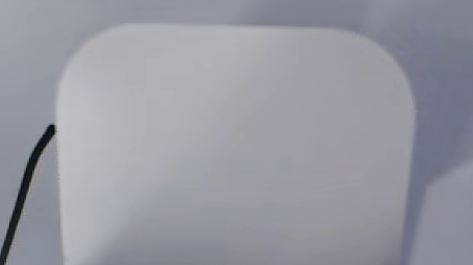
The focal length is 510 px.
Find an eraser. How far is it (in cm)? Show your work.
Position in the image: (235, 216)
Edge pixels: (62, 240), (401, 240)
Size in pixels = 401 - 62 = 339 px
Real size ~ 5.9 cm
Depth = focal length * real size / size in pixels = 510 * 5.9 / 339 = 8.9 cm
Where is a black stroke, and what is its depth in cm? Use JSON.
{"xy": [9, 237], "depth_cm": 14.9}
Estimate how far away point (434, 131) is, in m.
0.14
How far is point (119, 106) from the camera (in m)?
0.08
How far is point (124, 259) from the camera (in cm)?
9.1
